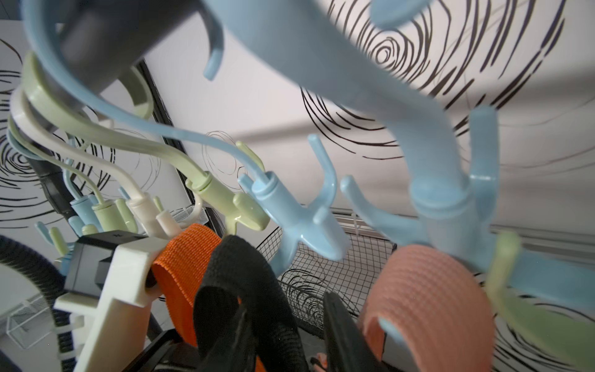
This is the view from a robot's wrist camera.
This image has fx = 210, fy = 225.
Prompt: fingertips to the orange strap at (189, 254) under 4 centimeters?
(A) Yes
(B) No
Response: B

